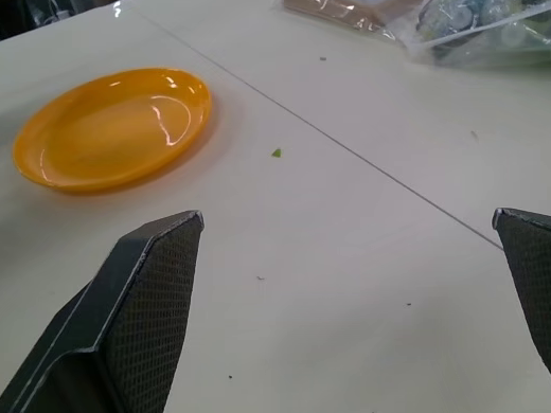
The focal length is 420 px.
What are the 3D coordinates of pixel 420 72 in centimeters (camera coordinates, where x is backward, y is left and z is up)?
(-45.8, -16.0, 14.8)

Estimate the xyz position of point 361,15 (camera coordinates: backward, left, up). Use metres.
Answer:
(-0.539, -0.112, 0.248)

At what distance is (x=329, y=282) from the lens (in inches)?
10.91

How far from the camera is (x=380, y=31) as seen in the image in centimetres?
53.5

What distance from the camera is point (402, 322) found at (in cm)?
24.5

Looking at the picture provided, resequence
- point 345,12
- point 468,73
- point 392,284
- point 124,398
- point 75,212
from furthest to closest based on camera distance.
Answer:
point 345,12
point 468,73
point 75,212
point 392,284
point 124,398

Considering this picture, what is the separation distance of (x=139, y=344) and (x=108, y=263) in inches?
0.59

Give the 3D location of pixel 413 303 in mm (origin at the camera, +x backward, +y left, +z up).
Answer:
(-254, -84, -59)

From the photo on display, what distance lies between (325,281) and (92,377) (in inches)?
9.00

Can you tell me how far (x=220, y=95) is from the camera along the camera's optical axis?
46.9 centimetres

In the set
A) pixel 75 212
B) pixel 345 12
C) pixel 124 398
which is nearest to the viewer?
pixel 124 398

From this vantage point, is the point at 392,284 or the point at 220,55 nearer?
the point at 392,284

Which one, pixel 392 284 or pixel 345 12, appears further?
pixel 345 12

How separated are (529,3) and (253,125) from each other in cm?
28.2

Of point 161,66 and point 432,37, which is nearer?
point 432,37

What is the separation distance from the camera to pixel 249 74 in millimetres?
496

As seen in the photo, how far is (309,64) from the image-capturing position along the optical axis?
49.7 centimetres

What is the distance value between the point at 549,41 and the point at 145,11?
584mm

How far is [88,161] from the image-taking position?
40.0cm

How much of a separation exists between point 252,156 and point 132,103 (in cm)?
17.4

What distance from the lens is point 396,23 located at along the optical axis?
545 millimetres

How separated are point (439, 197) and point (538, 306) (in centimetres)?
25.3

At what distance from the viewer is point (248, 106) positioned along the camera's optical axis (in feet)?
1.462
